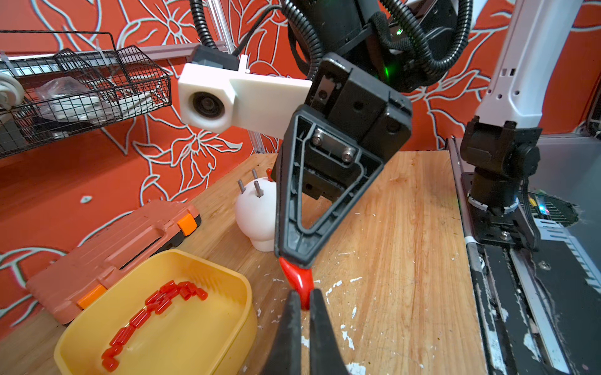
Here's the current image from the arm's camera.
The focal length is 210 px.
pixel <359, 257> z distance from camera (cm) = 35.5
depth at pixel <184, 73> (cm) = 13.6
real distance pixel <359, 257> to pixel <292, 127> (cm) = 29.5
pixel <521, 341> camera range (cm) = 22.5
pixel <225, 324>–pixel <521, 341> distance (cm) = 35.8
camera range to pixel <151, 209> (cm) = 54.9
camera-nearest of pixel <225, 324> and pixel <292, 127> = pixel <292, 127>
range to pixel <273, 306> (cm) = 31.5
